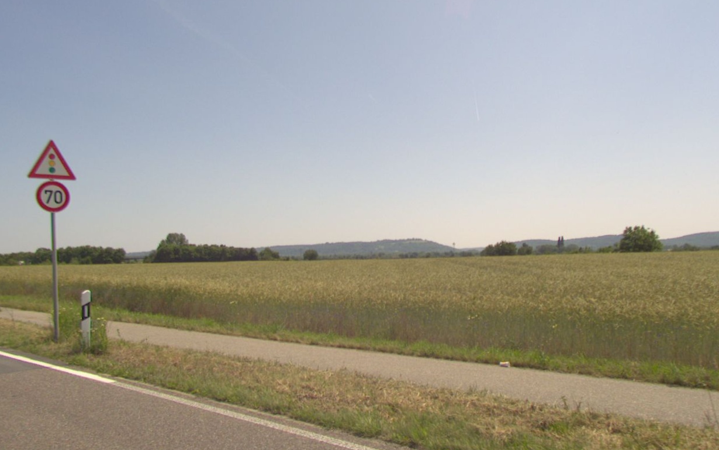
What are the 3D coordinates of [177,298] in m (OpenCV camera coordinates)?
(-6.24, 2.48, 19.89)

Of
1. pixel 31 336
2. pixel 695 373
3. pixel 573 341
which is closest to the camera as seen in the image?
pixel 695 373

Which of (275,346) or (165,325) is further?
(165,325)

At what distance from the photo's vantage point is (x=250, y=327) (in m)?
15.3

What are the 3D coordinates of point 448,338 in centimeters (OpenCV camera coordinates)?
(203, 251, 1318)

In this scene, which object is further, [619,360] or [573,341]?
[573,341]

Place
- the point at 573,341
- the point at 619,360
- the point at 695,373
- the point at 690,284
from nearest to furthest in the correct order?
the point at 695,373 → the point at 619,360 → the point at 573,341 → the point at 690,284

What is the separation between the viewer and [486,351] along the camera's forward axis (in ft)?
36.4

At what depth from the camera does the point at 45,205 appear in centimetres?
1100

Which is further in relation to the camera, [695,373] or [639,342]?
[639,342]

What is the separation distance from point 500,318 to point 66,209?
9.20 meters

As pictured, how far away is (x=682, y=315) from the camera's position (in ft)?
32.9

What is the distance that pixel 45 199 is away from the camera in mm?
11003

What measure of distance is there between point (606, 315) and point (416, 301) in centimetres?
463

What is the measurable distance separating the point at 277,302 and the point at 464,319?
617 centimetres

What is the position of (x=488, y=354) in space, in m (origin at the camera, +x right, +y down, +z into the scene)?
(2.42, 2.38, 10.88)

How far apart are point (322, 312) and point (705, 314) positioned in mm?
9139

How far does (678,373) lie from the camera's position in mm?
8748

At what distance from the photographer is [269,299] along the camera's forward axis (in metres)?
17.1

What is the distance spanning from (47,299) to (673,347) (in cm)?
2416

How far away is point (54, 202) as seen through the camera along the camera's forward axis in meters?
11.1

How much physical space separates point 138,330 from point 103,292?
8.43 metres

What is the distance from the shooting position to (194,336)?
49.9 feet
